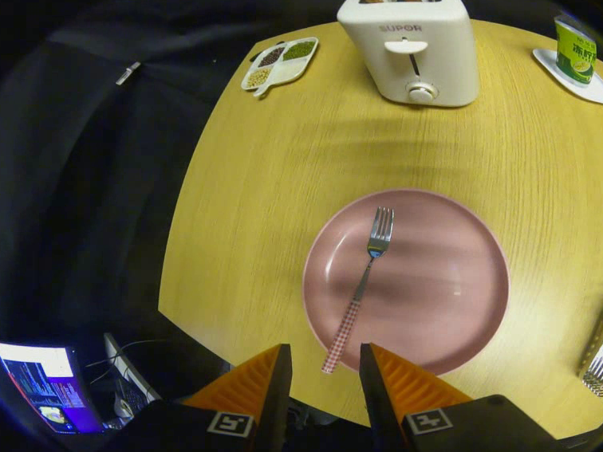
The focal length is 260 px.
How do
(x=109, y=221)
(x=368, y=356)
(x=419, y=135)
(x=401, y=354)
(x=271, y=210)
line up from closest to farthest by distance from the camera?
1. (x=368, y=356)
2. (x=401, y=354)
3. (x=419, y=135)
4. (x=271, y=210)
5. (x=109, y=221)

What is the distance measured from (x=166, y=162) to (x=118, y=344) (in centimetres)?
76.6

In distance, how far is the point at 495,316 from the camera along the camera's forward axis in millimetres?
174

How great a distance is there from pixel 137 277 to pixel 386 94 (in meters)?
0.887

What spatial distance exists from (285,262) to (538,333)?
12.40 inches

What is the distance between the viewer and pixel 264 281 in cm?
34.3

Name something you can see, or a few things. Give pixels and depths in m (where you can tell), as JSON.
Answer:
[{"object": "table", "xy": [288, 214], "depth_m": 0.345}, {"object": "toaster", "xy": [411, 51]}, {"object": "plate", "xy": [455, 318], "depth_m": 0.204}, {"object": "fork", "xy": [368, 270], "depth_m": 0.262}, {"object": "screen", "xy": [45, 382]}]

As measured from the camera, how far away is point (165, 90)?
2.120 ft

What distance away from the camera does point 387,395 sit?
0.255 feet

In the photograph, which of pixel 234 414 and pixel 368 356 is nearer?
pixel 234 414

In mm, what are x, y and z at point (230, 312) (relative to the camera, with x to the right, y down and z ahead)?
(-111, 147, 368)

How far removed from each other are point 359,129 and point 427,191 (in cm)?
14.7

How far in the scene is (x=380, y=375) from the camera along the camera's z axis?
0.313 ft

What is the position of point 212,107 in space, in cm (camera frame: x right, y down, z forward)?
(-30.9, -46.8, 77.3)

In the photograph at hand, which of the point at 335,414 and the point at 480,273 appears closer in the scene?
the point at 480,273

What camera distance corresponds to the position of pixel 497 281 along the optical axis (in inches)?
7.19

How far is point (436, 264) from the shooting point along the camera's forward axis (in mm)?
228

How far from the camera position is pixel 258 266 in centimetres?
35.4
